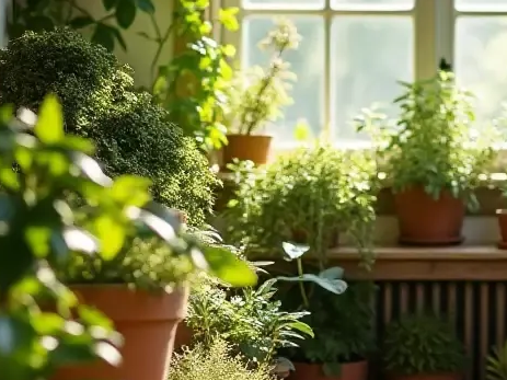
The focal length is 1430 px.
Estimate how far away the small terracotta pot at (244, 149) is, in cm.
465.6
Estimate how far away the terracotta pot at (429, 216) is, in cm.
466.8
